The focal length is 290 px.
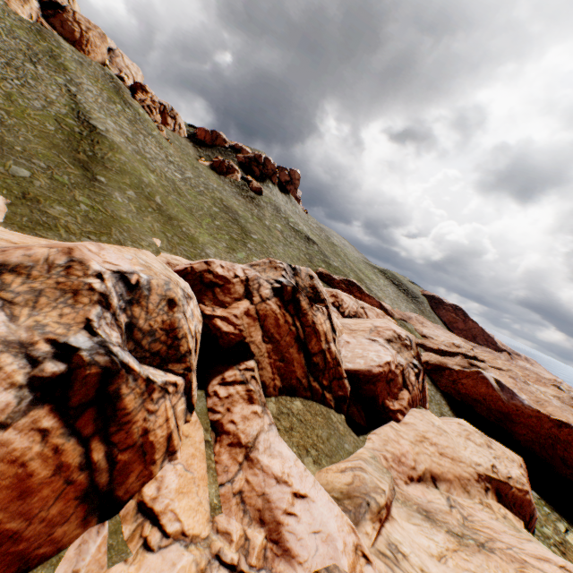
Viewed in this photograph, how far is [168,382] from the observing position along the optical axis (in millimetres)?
12406

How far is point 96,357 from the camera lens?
9.35m

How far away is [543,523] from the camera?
27.9m

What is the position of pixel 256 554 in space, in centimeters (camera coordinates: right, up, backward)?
(-119, -1066, -1139)

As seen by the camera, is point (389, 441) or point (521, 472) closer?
point (389, 441)

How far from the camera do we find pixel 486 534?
1738 cm

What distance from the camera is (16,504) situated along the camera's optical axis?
7758 millimetres

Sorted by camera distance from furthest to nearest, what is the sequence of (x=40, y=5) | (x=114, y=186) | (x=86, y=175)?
1. (x=40, y=5)
2. (x=114, y=186)
3. (x=86, y=175)

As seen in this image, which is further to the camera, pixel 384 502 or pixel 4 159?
pixel 4 159

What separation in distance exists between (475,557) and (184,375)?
734 inches

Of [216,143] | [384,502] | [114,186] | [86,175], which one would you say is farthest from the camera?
[216,143]

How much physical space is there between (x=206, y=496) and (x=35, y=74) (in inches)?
1818

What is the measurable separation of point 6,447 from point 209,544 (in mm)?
8033

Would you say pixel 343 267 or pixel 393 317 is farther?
pixel 343 267

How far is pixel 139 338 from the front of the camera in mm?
12250

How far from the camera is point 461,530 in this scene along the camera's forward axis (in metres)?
17.4

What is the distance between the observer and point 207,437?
49.4 ft

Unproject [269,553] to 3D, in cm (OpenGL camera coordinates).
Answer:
(-70, -1070, -1147)

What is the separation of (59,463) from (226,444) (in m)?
7.96

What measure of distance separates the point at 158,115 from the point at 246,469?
6183cm

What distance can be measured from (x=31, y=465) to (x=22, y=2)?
6478cm

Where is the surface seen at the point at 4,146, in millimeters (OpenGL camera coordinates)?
(-21960, 10927, -22344)

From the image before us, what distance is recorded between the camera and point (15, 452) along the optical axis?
7641 mm
